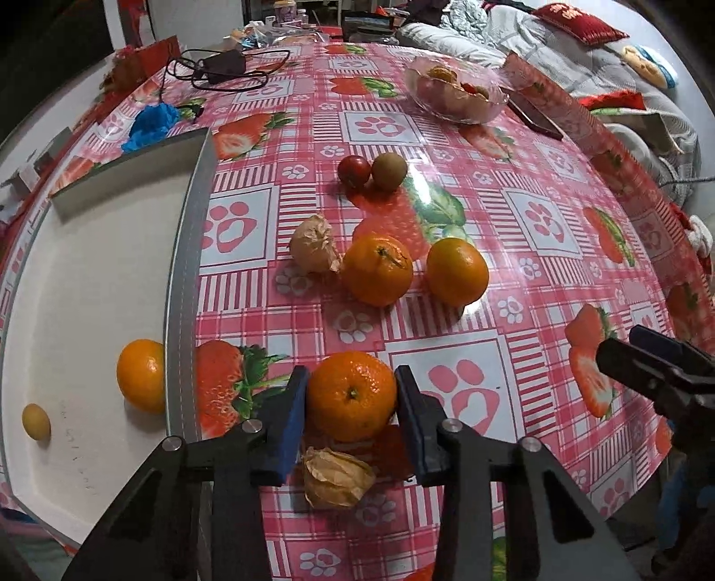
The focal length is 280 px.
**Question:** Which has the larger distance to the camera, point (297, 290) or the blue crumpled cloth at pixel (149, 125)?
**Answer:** The blue crumpled cloth at pixel (149, 125)

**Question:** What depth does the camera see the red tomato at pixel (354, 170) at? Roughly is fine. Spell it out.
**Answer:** Seven inches

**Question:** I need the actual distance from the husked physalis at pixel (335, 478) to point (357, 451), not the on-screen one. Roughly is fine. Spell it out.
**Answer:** One inch

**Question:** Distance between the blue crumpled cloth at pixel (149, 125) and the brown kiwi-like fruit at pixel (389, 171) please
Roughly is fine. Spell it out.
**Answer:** Twelve inches

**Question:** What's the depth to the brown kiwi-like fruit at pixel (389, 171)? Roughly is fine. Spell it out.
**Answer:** Seven inches

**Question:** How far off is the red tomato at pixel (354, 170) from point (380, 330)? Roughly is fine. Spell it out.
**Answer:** Four inches

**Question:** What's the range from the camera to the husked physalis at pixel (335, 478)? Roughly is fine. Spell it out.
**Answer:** Three inches

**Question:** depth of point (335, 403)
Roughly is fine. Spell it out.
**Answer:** Four inches

